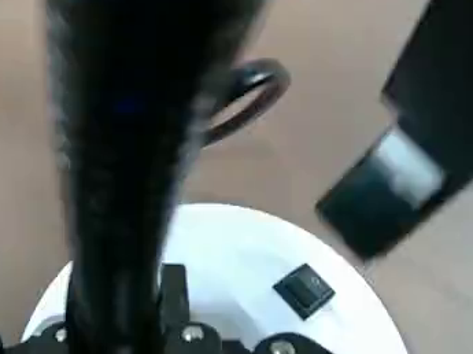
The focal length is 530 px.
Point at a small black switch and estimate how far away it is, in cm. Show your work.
Pixel: (302, 287)
Endpoints: (289, 274), (320, 307)
Apparent span = sqrt((320 - 289)**2 + (307 - 274)**2) = 45 px
Real span ~ 1.6 cm
Depth = focal length * real span / apparent span = 530 * 1.6 / 45 = 18.8 cm
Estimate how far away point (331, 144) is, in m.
0.26
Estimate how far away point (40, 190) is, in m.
0.24
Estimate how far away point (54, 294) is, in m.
0.20
